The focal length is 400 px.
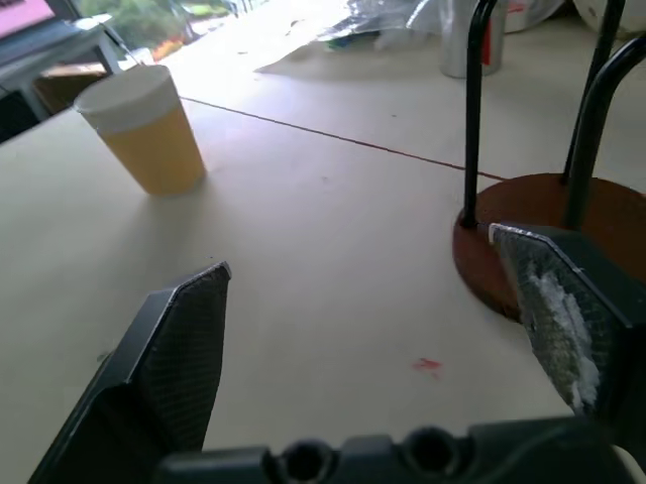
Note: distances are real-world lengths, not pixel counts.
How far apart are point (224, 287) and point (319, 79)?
1.259ft

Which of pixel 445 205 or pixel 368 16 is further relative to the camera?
pixel 368 16

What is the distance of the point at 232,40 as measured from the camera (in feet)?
1.964

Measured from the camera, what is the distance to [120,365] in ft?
0.205

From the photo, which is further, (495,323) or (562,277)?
(495,323)

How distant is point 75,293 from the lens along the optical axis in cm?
26.7

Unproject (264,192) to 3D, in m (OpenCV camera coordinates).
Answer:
(-0.040, -0.037, 0.302)

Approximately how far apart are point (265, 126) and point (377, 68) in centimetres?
13.7

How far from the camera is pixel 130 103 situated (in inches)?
11.08

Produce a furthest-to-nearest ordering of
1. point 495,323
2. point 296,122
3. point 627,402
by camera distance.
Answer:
point 296,122, point 495,323, point 627,402

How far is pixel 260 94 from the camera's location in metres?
0.439

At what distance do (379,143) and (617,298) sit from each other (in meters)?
0.265

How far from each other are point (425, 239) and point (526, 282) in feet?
0.459

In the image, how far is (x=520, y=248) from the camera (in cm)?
8.7

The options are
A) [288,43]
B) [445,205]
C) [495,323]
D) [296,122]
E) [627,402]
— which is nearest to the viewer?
[627,402]

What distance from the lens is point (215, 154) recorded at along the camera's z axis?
36.5cm

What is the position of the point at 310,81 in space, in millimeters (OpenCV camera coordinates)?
(-9, -175, 434)

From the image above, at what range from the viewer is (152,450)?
0.207 feet

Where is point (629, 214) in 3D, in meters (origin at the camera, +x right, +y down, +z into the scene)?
(0.150, -0.013, 0.190)

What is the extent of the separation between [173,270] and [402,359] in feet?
0.539

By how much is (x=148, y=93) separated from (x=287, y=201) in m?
0.128

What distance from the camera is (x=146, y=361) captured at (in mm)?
63
